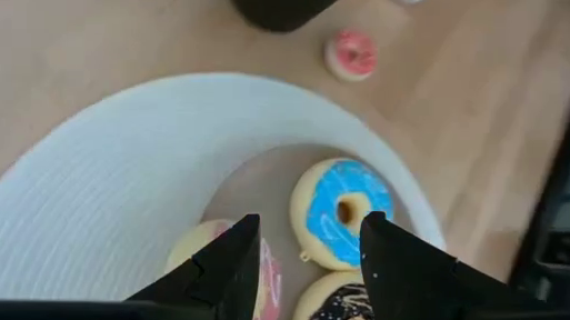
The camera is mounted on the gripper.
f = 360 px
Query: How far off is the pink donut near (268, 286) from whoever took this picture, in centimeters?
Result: About 23.5 cm.
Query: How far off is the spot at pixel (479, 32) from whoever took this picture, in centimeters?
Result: About 44.1 cm.
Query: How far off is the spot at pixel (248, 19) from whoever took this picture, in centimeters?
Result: About 30.7 cm.
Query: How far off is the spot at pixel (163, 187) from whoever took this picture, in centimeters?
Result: About 24.6 cm.
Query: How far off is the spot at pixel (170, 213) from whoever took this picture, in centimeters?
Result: About 24.4 cm.
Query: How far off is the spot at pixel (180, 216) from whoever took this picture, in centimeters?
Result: About 24.7 cm.
